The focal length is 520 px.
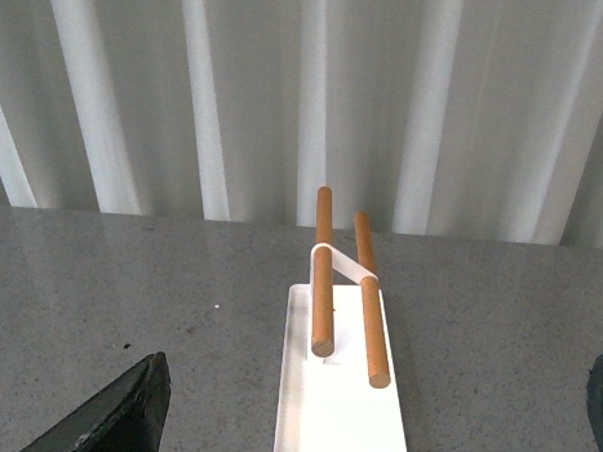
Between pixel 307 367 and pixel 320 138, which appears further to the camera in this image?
pixel 320 138

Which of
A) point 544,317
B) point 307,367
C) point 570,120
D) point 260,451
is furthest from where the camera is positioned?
point 570,120

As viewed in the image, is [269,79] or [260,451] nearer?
[260,451]

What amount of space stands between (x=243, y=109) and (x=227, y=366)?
1.124ft

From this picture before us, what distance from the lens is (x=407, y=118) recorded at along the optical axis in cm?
67.1

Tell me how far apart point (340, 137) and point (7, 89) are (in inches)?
17.23

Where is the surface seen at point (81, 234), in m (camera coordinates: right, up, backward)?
(-0.304, -0.013, -0.730)

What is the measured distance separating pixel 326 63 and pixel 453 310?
32.4cm

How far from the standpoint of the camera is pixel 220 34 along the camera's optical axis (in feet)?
2.038

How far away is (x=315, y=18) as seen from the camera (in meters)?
0.604

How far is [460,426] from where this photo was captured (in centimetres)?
42.5

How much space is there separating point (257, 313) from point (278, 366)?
9.0cm

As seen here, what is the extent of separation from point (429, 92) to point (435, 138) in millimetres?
59

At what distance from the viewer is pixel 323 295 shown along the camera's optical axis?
357mm

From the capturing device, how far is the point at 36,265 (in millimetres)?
654

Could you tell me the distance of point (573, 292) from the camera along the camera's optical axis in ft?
2.037

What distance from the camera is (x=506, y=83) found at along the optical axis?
642 millimetres

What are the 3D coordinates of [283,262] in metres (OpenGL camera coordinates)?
(-0.023, -0.048, -0.670)

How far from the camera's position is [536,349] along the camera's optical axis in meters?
0.519

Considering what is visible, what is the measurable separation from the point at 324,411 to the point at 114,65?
497 millimetres

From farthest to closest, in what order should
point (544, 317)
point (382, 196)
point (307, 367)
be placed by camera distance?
point (382, 196)
point (544, 317)
point (307, 367)

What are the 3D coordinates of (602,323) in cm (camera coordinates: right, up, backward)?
(34.4, -11.1, -56.3)
